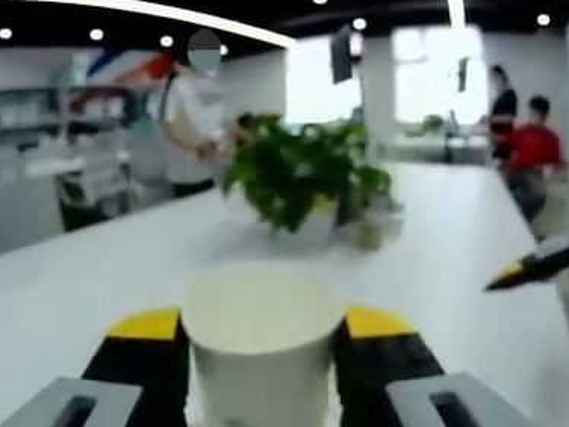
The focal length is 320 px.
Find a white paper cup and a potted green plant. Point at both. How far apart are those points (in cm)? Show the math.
White paper cup: at (261, 320), depth ≈ 9.4 cm
Potted green plant: at (291, 173), depth ≈ 61.1 cm
Offset across the image ≈ 8.4 cm
Depth offset = 61.1 − 9.4 = 51.7 cm
Total distance = √(offset across the image² + depth offset²) = √(8.4² + 51.7²) = 52.4 cm
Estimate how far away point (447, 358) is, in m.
0.310
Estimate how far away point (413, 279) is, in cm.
52.7
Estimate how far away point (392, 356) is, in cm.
6.8
